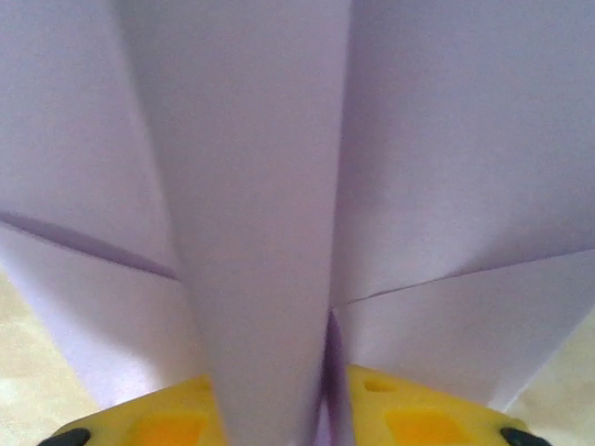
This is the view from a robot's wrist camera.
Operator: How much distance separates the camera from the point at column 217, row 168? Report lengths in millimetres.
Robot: Looks like 83 millimetres.
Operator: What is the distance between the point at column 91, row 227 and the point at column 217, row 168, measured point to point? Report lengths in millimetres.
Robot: Around 28 millimetres.
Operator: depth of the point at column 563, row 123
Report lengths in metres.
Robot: It's 0.079 metres away.
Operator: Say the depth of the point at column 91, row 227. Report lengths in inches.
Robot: About 3.4 inches.
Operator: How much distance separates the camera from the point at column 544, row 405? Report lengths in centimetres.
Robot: Looks like 9.1 centimetres.
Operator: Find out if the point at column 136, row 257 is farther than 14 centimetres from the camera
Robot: No
